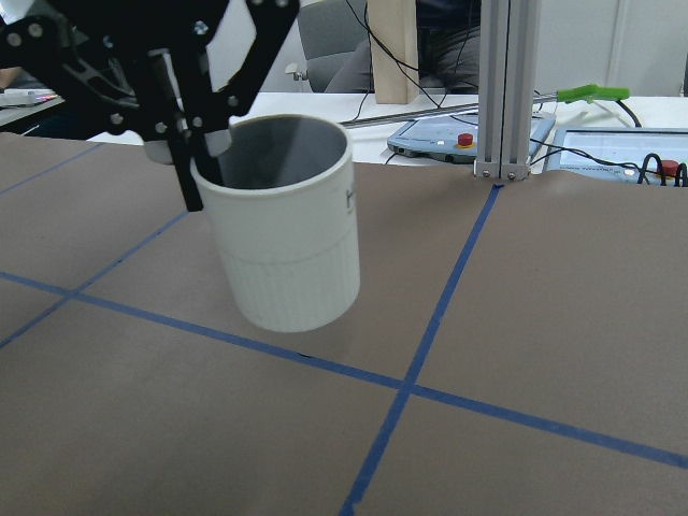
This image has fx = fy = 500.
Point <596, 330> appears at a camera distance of 16.4in.
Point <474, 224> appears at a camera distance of 22.8in.
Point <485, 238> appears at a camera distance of 21.7in.
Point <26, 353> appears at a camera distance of 18.8in.
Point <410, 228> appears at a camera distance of 23.1in.
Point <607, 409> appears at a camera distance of 13.8in.
